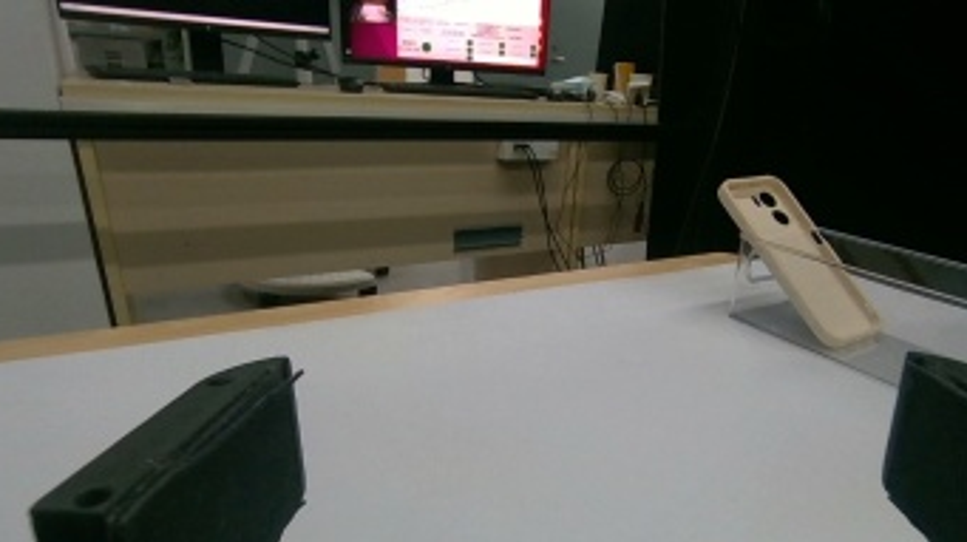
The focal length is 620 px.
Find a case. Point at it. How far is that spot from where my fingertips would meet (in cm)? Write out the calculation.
Where the fingertips would meet: at (584, 375), depth ≈ 11.2 cm
Case: at (798, 259), depth ≈ 48.5 cm
Ahead = object depth − fingertip depth = 48.5 − 11.2 = 37.3 cm
Right of the fingertips ≈ 20.5 cm
Down from the fingertips ≈ -6.9 cm
Distance = √(ahead² + right² + down²) = √(37.3² + 20.5² + (-6.9)²) = 43.1 cm
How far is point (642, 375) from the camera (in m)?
0.412
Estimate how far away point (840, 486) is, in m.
0.308
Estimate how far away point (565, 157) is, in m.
1.724
